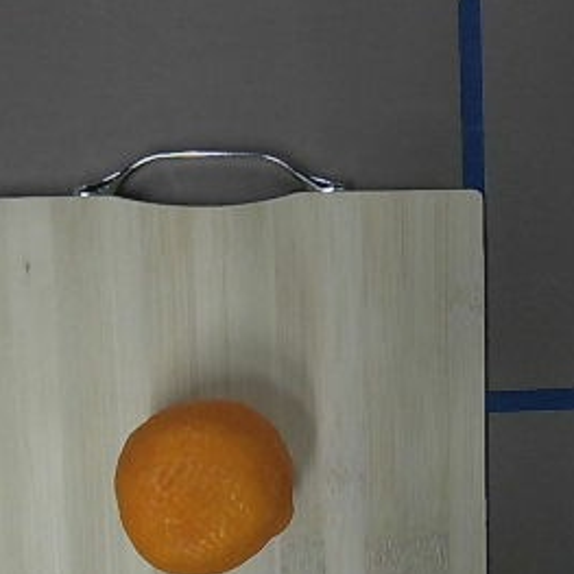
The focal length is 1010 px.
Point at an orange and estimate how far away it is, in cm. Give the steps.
Pixel: (201, 483)
Edges: (118, 504), (291, 470)
Span in pixels = sqrt((291 - 118)^2 + (504 - 470)^2) = 176 px
Actual span ≈ 7.0 cm
Depth = focal length * actual span / span in pixels = 1010 * 7.0 / 176 = 40.2 cm
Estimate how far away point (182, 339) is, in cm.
44.6
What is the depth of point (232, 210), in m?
0.440
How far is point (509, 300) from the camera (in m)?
0.456
